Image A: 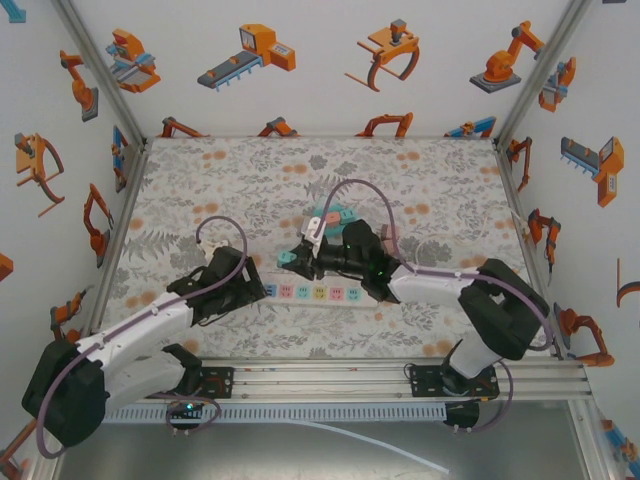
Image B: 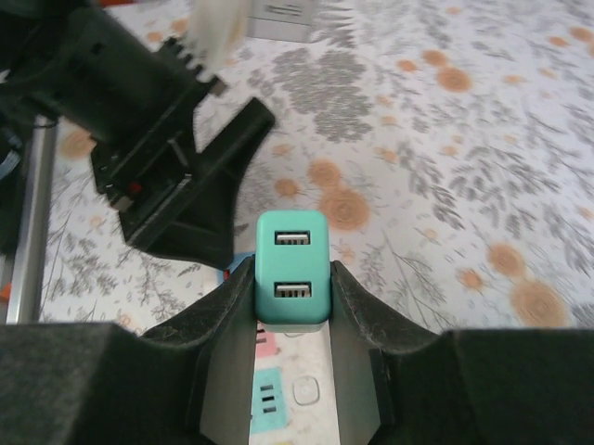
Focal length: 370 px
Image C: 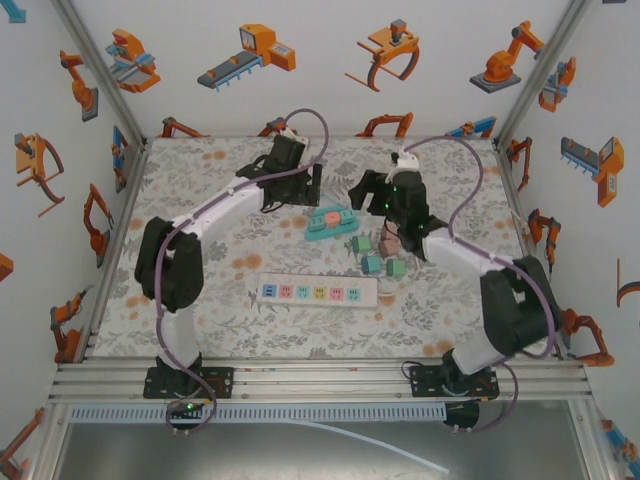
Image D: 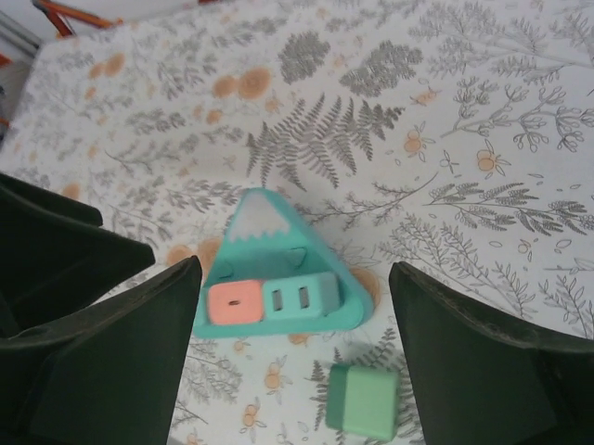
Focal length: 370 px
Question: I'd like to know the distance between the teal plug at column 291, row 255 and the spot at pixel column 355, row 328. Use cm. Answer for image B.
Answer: The distance separating the teal plug at column 291, row 255 and the spot at pixel column 355, row 328 is roughly 5.0 cm.

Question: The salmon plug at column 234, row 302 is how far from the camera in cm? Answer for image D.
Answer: The camera is separated from the salmon plug at column 234, row 302 by 24.1 cm.

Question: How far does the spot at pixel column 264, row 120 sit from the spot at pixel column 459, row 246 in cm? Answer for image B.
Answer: The straight-line distance between the spot at pixel column 459, row 246 and the spot at pixel column 264, row 120 is 21.4 cm.

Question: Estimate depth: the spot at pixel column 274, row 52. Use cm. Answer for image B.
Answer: Looking through the camera, the spot at pixel column 274, row 52 is about 43.4 cm away.

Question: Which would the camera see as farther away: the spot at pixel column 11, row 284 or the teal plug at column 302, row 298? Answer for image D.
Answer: Between the spot at pixel column 11, row 284 and the teal plug at column 302, row 298, the one lying at greater depth is the teal plug at column 302, row 298.

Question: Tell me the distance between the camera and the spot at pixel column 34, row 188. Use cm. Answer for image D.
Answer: The spot at pixel column 34, row 188 has a depth from the camera of 23.8 cm.

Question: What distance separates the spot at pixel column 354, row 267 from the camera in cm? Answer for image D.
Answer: The camera sees the spot at pixel column 354, row 267 at a depth of 29.3 cm.

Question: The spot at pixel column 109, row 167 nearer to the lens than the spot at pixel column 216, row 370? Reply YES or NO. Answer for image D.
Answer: NO

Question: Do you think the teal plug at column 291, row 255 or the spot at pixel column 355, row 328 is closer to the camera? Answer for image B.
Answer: The nearer to the camera, of the teal plug at column 291, row 255 and the spot at pixel column 355, row 328, is the spot at pixel column 355, row 328.

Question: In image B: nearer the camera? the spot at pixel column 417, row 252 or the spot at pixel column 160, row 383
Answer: Depth-wise, of the spot at pixel column 417, row 252 and the spot at pixel column 160, row 383, the nearer is the spot at pixel column 160, row 383.

